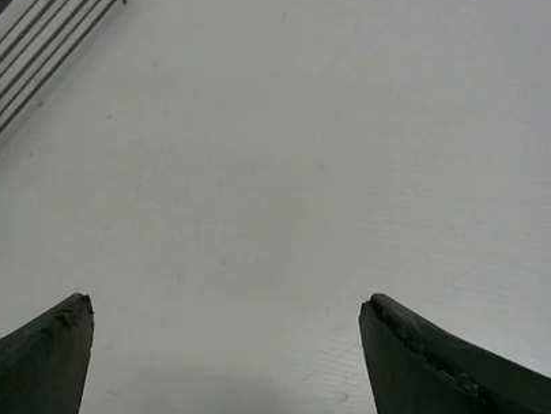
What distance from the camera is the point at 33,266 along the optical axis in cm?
38.6

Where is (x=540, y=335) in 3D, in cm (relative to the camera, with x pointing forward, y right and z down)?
(31.2, 15.0, 7.3)

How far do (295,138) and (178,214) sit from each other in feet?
0.328

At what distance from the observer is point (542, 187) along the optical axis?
0.343m

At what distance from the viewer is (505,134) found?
14.18 inches

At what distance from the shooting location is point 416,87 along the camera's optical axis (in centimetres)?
38.4

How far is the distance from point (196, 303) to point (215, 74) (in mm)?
181

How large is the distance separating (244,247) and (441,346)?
0.264 m

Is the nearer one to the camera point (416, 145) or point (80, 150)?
point (416, 145)

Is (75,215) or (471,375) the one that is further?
(75,215)

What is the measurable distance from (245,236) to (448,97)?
168mm

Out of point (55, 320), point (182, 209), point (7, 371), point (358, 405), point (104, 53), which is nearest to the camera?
point (7, 371)

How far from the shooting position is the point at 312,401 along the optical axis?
31.9 centimetres

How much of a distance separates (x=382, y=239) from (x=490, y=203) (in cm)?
6.9

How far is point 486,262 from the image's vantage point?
33.3 centimetres

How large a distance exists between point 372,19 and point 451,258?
191mm

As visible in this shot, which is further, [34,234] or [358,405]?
[34,234]

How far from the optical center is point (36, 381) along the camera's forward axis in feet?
0.333

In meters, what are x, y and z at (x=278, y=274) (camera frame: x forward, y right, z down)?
(0.352, 0.001, 0.044)

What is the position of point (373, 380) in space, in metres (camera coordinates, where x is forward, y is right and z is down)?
(0.140, 0.025, 0.045)

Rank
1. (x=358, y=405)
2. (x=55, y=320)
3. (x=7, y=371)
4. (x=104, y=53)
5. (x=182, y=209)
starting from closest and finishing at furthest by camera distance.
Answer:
(x=7, y=371)
(x=55, y=320)
(x=358, y=405)
(x=182, y=209)
(x=104, y=53)

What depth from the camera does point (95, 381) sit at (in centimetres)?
34.6

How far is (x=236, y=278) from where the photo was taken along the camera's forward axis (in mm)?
356
